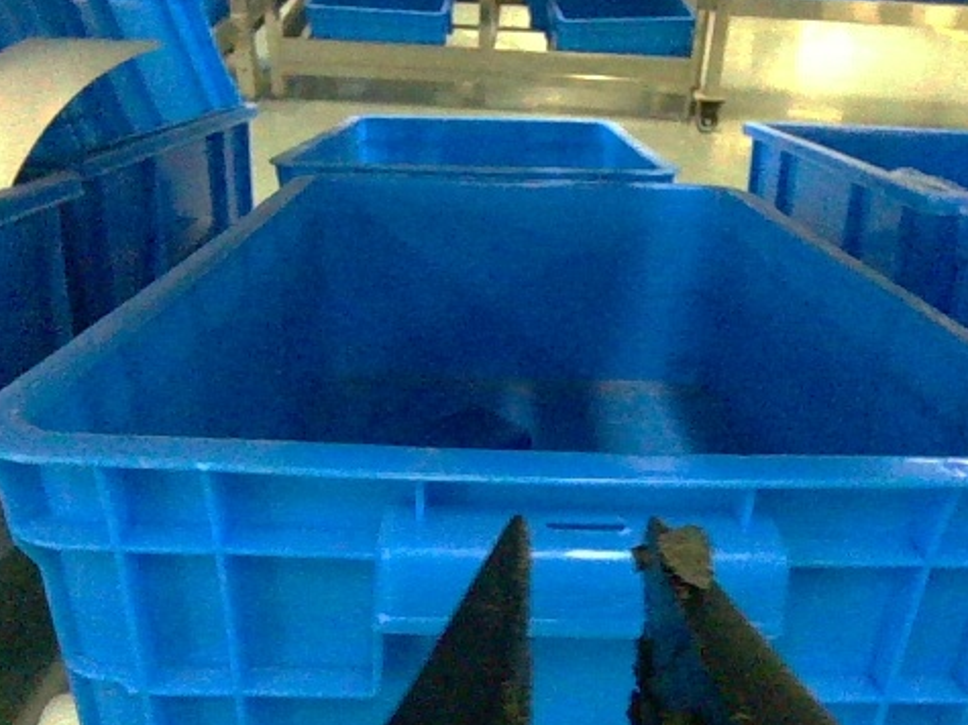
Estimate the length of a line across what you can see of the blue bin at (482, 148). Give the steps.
Real span ≈ 33.2 cm
Edge pixels: (288, 151), (644, 147)
Span in pixels = √((644 - 288)² + (151 - 147)²) = 356 px
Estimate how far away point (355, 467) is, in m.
0.196
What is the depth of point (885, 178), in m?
0.659
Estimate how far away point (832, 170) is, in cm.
75.8
